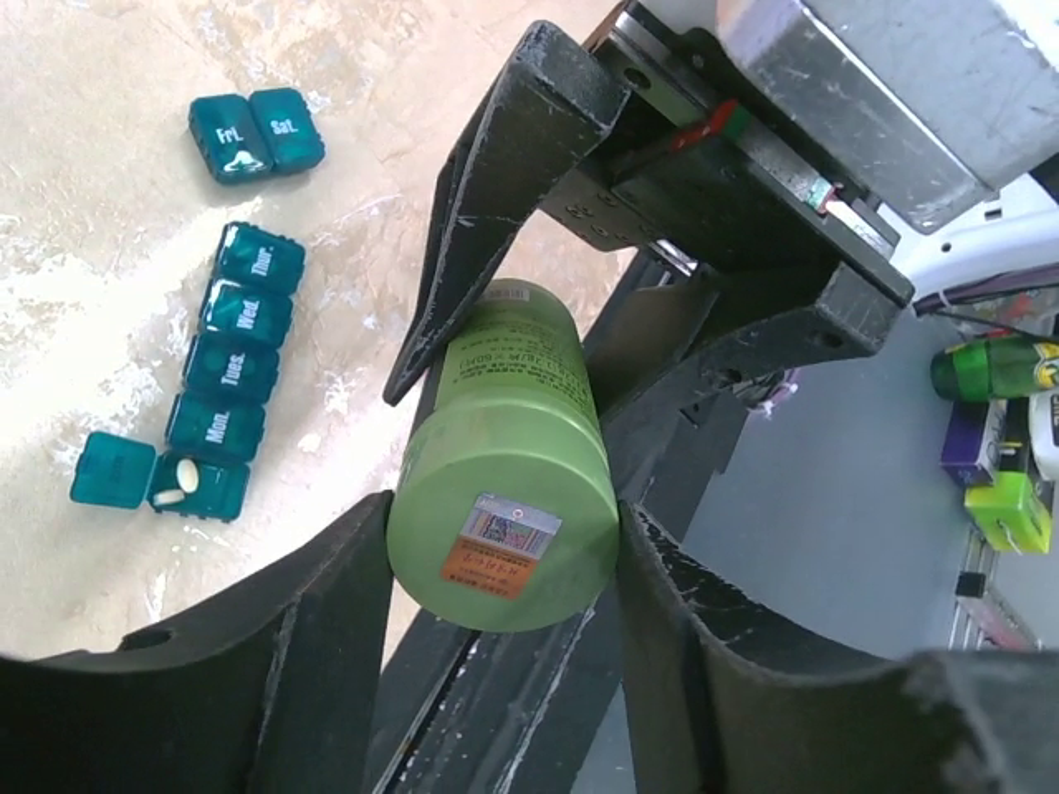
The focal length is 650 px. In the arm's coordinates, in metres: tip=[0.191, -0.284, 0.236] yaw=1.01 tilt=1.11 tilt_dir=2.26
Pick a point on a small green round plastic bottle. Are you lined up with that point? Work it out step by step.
Small green round plastic bottle: pixel (502, 530)
Where the gripper would land if lowered vertically: (504, 508)
Offset right in the picture ≈ -0.009 m
Offset up in the picture ≈ -0.004 m
Picture right, in the arm's axes = (cos(yaw), sin(yaw)) = (cos(1.01), sin(1.01)) = (0.532, 0.847)
Picture up, in the arm's axes = (-sin(yaw), cos(yaw)) = (-0.847, 0.532)
Move = offset right × picture right + offset up × picture up = -0.009 × (0.532, 0.847) + (-0.004) × (-0.847, 0.532) = (-0.001, -0.010) m
Goal = tip + move = (0.191, -0.284) + (-0.001, -0.010) = (0.190, -0.294) m
Distance to move = √((-0.001)² + (-0.010)²) = 0.010 m
Lined up (within 0.02 m)? 0.010 < 0.02, so yes
